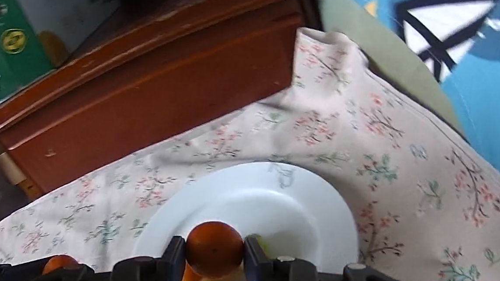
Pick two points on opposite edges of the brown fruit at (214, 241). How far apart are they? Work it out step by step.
True size ≈ 2.6 cm
Opposite edges: (214, 221), (214, 278)
Size in the image = 278 - 221 = 57 px
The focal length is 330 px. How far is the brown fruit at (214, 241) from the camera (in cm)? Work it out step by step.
Distance = focal length · true size / size in the image = 330 · 2.6 / 57 = 15.1 cm
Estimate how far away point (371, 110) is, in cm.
26.9
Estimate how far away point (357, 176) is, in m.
0.29
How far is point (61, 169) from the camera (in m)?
0.44
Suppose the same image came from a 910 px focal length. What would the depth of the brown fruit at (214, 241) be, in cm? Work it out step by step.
Distance = focal length · true size / size in the image = 910 · 2.6 / 57 = 41.5 cm
